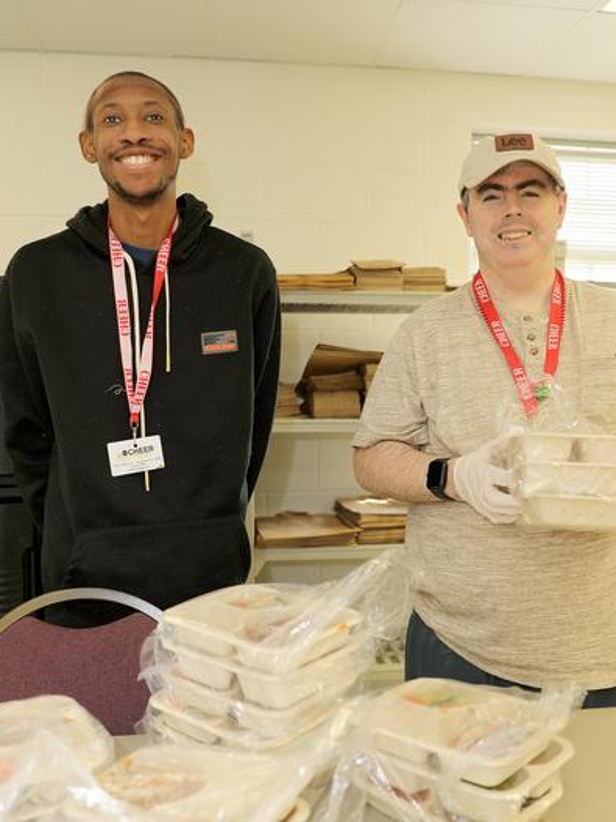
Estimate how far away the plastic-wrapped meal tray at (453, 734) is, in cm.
88.1
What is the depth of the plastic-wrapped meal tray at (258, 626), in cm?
92.5
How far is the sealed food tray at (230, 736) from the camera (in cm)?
90.5
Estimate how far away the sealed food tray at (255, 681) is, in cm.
90.1
